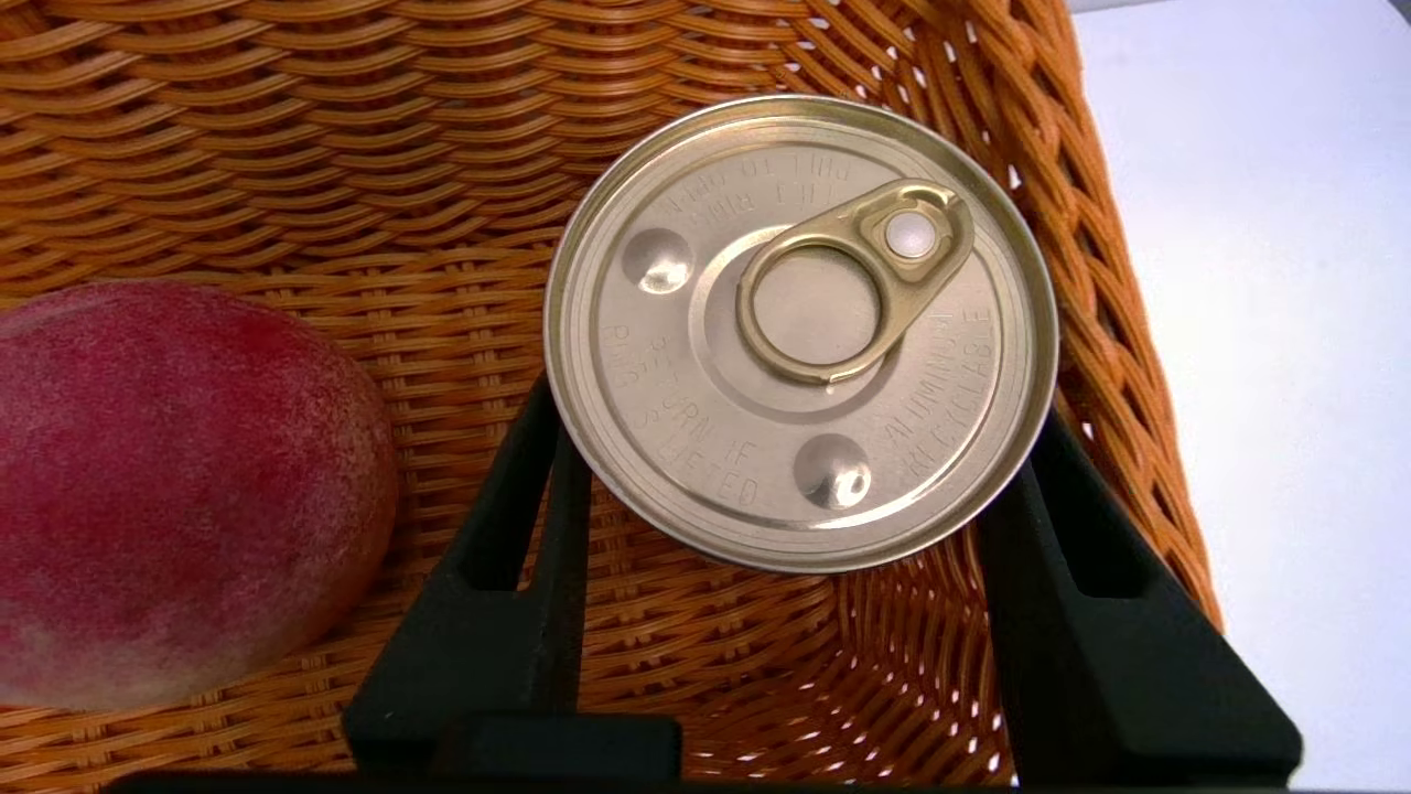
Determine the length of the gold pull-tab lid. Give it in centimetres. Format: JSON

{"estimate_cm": 3.3}

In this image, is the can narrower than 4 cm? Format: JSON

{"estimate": false}

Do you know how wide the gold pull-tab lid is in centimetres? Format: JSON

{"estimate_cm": 1.9}

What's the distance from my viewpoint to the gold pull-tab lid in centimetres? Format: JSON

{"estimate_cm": 9.5}

